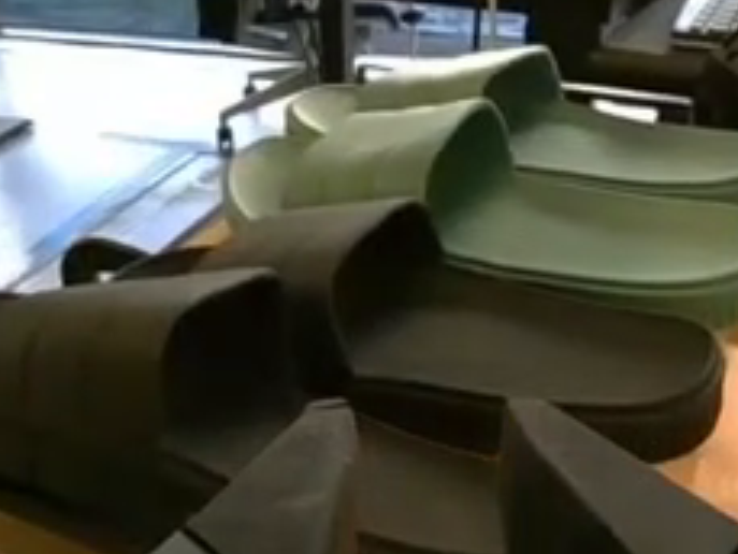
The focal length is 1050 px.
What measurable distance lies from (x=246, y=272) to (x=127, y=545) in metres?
0.10

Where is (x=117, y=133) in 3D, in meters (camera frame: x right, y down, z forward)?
(-0.859, -0.486, 3.512)

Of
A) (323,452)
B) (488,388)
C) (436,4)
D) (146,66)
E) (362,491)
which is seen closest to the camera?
(323,452)

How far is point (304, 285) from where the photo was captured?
0.38 m

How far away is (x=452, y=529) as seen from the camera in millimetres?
289

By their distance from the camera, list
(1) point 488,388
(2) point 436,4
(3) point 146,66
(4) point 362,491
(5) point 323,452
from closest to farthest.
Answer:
1. (5) point 323,452
2. (4) point 362,491
3. (1) point 488,388
4. (2) point 436,4
5. (3) point 146,66

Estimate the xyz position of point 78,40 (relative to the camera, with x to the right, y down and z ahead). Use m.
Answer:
(-1.131, -0.918, 4.000)

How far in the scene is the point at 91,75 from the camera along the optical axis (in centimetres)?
395.5

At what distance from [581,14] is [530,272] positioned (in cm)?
75.5

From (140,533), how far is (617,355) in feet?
0.60

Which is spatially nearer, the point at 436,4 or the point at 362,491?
the point at 362,491

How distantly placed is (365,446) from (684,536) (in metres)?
0.27

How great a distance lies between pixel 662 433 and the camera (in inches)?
13.90

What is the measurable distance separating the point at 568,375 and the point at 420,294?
3.28 inches

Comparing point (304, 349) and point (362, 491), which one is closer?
point (362, 491)

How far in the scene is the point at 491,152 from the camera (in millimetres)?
507

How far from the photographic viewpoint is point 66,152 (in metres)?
3.36

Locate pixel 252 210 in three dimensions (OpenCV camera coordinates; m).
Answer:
(-0.052, -0.029, 0.459)

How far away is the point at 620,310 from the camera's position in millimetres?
411

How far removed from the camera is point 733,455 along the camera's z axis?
613 mm

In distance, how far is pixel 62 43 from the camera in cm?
411.7

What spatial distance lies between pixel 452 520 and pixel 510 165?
0.848ft

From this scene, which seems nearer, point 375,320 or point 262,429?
point 262,429
